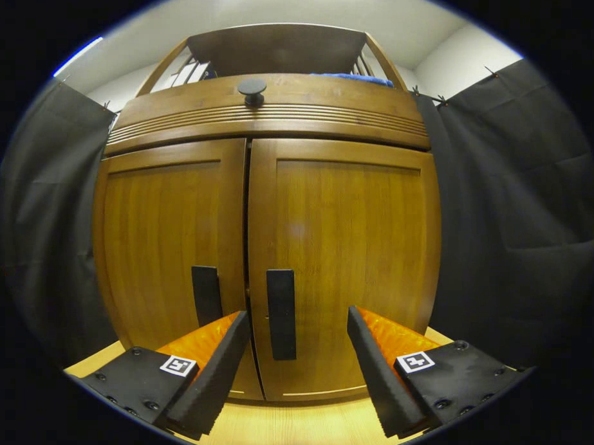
Q1. I'd like the distance from the camera to the shoe cabinet located at (268,181).
A1. 25.1 centimetres

Q2. I want to know how far the spot at pixel (295,273) is from the camera.
A2. 25.2 centimetres

Q3. Estimate how far from the lens the spot at pixel (289,342) is.
A3. 21.7 centimetres

Q4. So how far away from us is the spot at pixel (374,226) in this picture?
A4. 26.1 centimetres

Q5. Find the real distance, not the image one, between the shoe cabinet located at (268,181) and the spot at pixel (295,273).
A5. 13.7 centimetres

